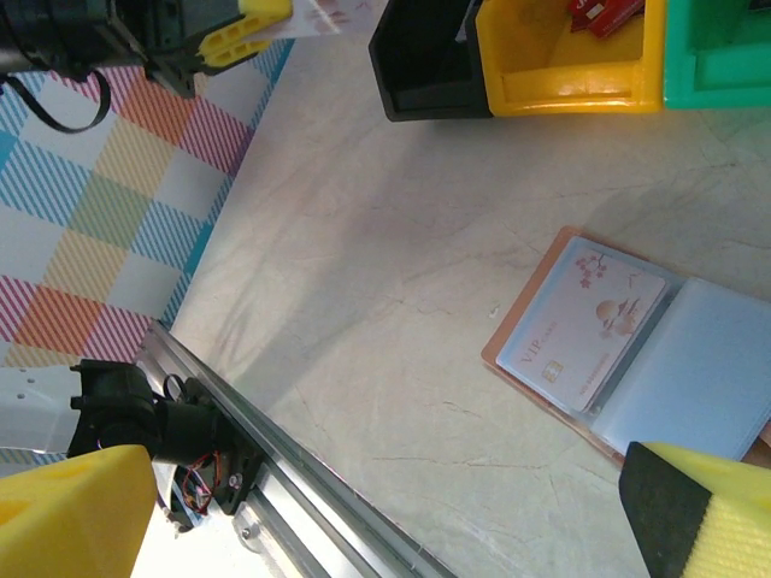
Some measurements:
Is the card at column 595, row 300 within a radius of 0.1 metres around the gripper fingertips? No
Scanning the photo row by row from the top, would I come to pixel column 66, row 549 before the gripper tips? No
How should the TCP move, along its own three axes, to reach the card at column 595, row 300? 0.123 metres right, then 0.054 metres down, then 0.177 metres forward
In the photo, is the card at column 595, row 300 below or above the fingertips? Above
